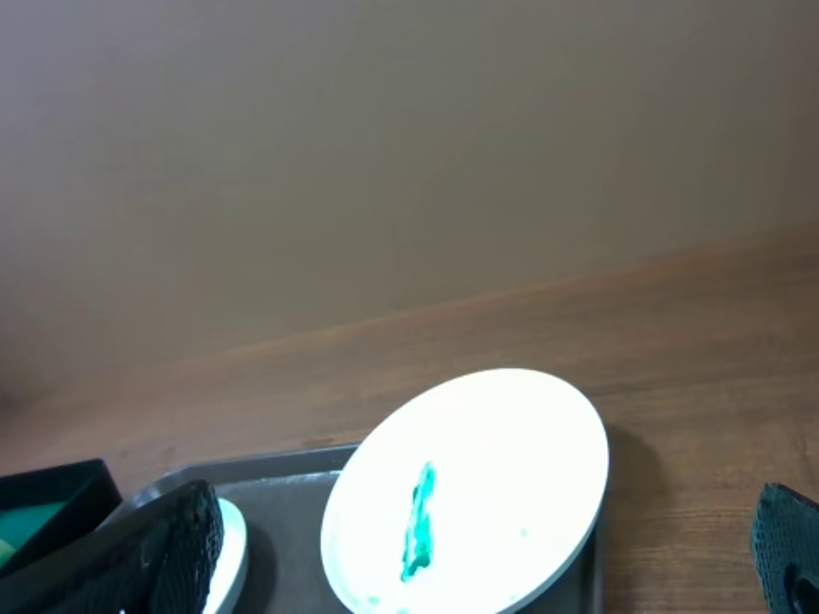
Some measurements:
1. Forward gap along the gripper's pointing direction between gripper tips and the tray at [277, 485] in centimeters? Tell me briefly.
Roughly 26.8 cm.
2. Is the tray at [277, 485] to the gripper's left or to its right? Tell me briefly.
Left, judging by the image.
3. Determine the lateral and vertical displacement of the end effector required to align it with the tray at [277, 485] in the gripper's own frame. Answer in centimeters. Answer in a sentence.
It's 16.9 cm to the left and 24.3 cm down in the gripper's frame.
